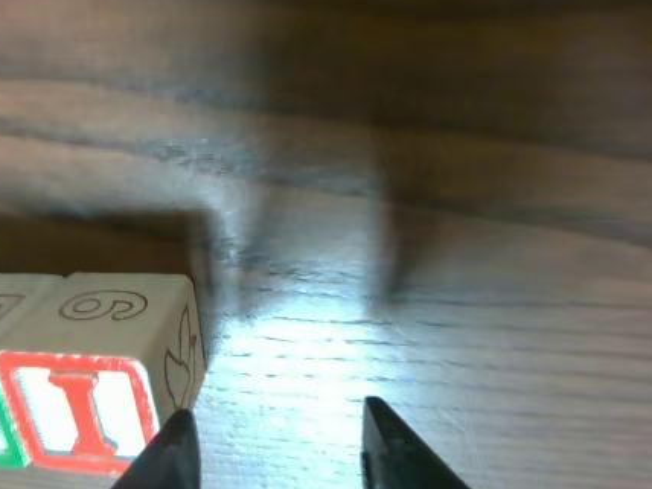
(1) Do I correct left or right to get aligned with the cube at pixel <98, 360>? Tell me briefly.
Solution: With the gripper as reference, the cube at pixel <98, 360> sits to the left.
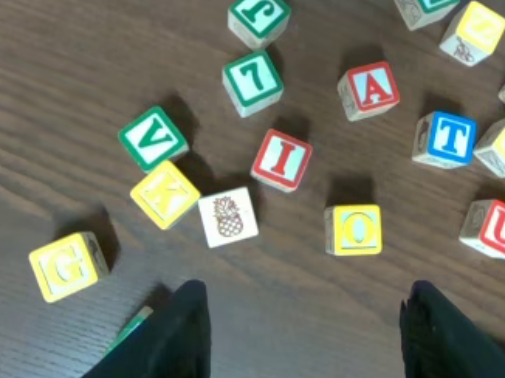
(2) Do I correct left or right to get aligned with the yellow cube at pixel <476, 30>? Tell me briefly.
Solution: With the gripper as reference, the yellow cube at pixel <476, 30> sits to the right.
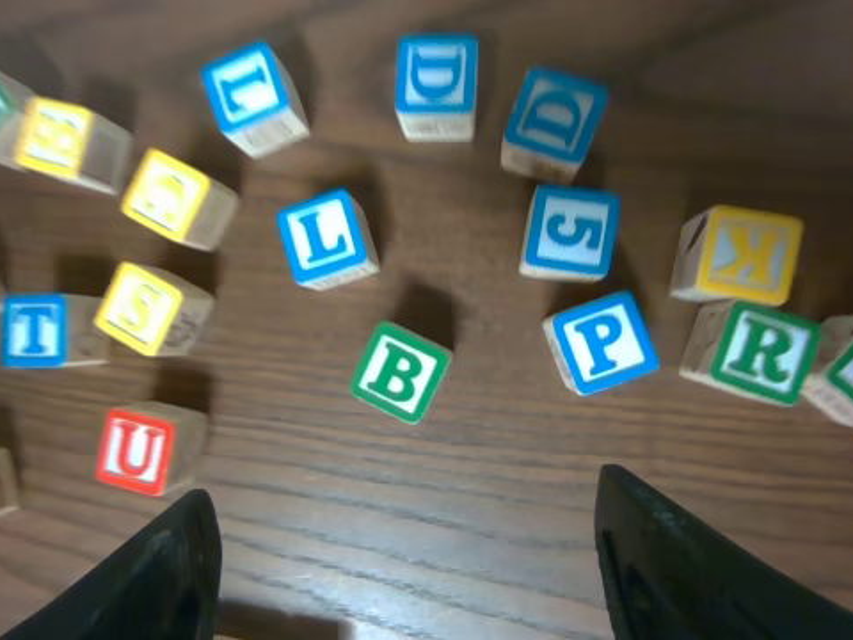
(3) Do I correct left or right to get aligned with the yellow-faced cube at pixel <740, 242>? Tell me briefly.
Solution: With the gripper as reference, the yellow-faced cube at pixel <740, 242> sits to the right.
